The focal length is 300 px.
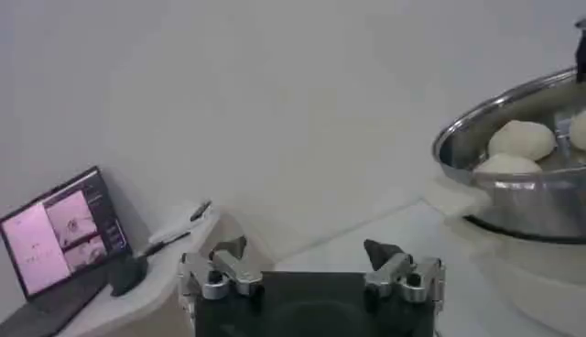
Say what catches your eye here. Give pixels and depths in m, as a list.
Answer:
- steamer (522, 198): 0.271 m
- laptop (59, 229): 0.820 m

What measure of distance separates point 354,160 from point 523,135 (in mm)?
366

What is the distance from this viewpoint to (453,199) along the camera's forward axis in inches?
12.82

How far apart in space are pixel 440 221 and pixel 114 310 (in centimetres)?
63.1

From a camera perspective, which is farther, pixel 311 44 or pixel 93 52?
pixel 93 52

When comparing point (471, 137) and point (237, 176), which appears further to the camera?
point (237, 176)

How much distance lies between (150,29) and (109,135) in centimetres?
29.0

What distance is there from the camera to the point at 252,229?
81.2 cm

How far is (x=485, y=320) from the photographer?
0.397 m

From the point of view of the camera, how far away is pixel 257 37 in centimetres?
66.8

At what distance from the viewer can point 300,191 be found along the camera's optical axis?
2.509ft

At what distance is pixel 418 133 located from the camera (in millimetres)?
691

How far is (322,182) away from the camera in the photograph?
0.752 metres

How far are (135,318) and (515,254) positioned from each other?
0.525m

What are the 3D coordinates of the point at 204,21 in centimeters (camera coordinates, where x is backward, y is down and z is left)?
(-67.2, -33.0, 19.3)

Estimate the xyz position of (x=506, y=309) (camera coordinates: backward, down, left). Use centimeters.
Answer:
(-39.7, 18.5, -28.6)

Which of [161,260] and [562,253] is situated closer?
[562,253]

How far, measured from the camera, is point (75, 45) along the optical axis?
2.370 feet
